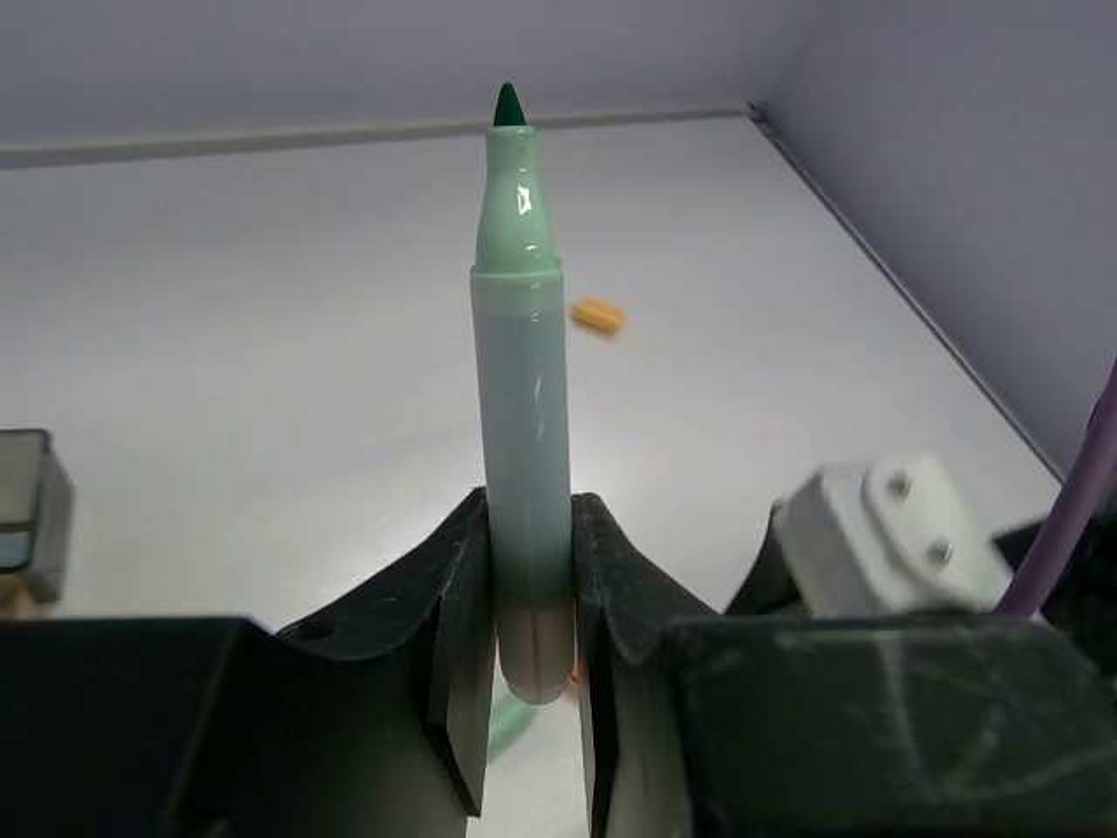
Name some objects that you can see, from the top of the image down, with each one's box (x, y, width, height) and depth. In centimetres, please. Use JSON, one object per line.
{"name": "orange block", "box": [572, 297, 53, 38], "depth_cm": 59.6}
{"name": "gray metal box", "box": [0, 429, 73, 173], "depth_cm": 34.3}

